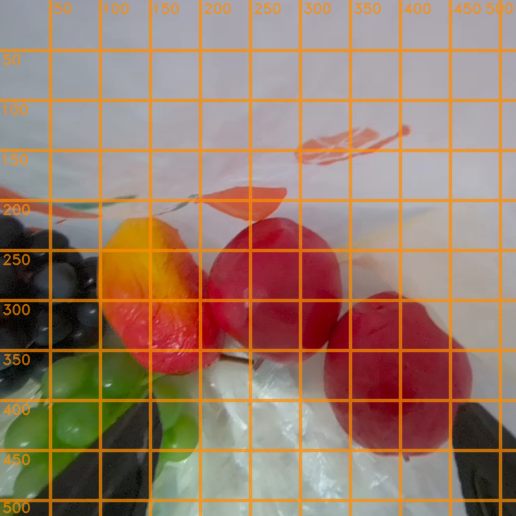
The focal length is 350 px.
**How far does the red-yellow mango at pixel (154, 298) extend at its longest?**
about 7.5 cm

